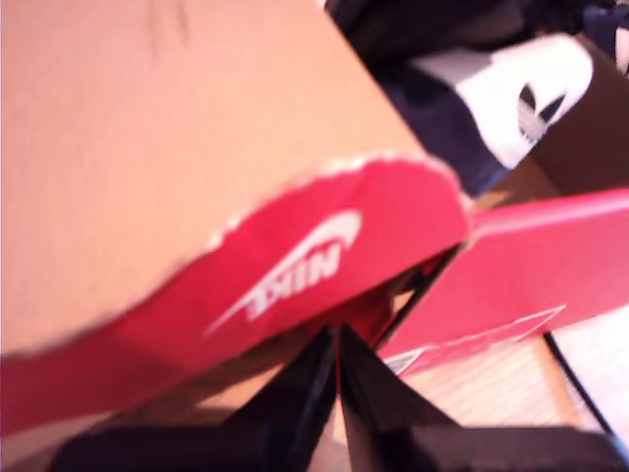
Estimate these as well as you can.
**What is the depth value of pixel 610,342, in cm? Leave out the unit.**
24.0

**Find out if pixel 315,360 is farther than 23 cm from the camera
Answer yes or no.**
No

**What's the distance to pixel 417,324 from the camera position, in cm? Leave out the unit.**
13.2

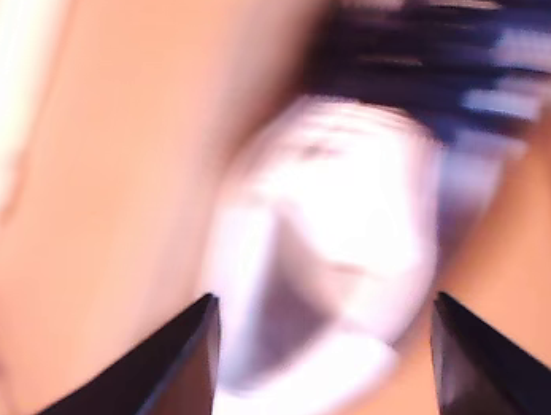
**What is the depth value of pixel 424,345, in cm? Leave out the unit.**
32.8

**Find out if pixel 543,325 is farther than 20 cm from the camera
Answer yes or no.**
Yes

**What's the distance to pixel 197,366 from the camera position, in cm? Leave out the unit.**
11.4

